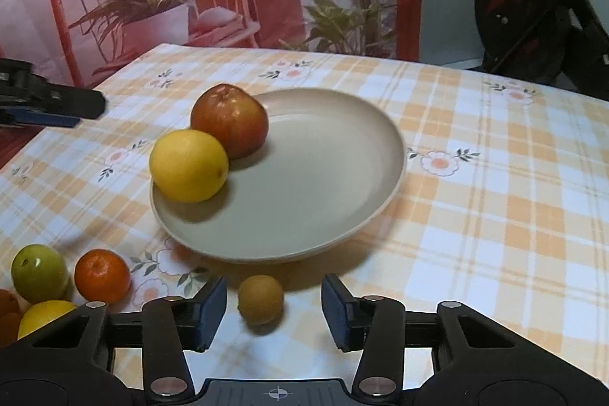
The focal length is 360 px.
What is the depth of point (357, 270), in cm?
21.0
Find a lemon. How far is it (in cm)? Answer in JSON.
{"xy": [188, 166], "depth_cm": 24.2}
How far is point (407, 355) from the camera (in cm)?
16.3
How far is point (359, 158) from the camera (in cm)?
27.3
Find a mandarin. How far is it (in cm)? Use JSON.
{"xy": [103, 276], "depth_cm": 20.8}
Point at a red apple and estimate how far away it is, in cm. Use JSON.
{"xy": [230, 121], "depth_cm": 26.9}
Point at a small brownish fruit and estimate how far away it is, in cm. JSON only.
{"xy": [260, 300], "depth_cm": 18.0}
